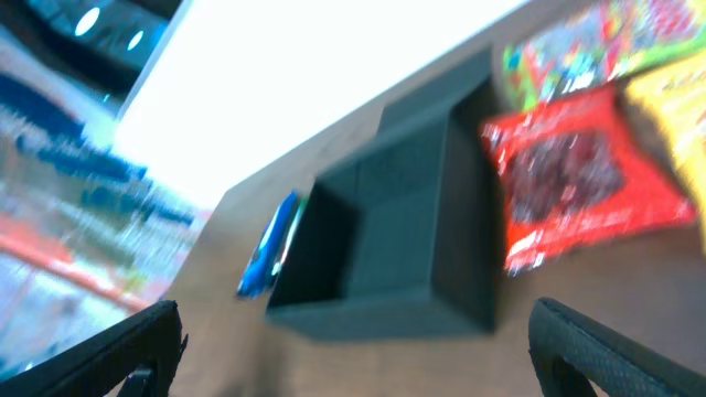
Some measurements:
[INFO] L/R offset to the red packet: Right by 16.2 cm
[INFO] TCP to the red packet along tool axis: 15.0 cm
